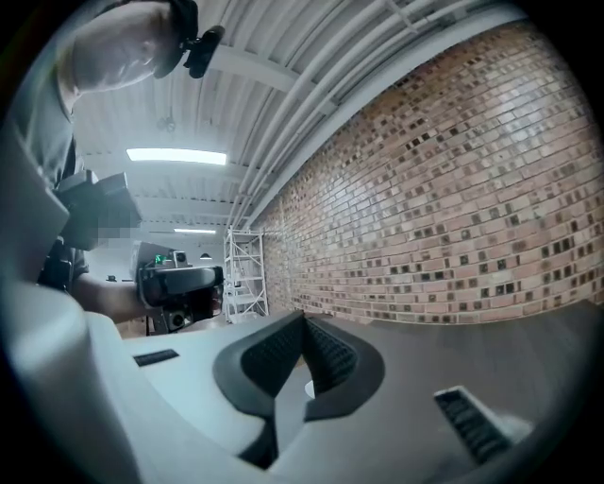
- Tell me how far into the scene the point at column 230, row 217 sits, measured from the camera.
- 3.370 metres
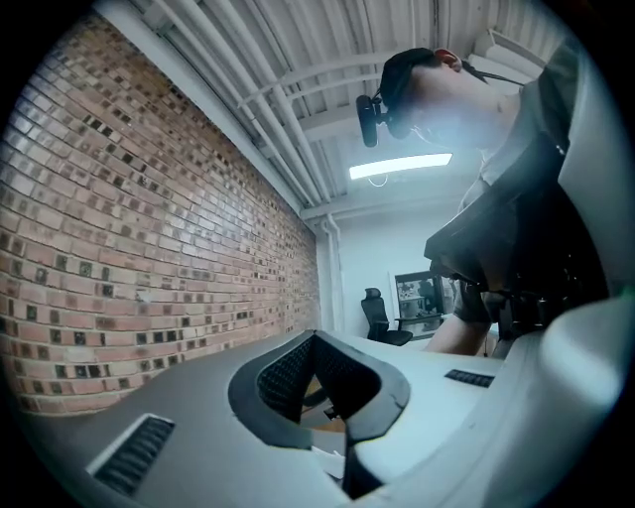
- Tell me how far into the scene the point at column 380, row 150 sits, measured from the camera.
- 1.700 metres
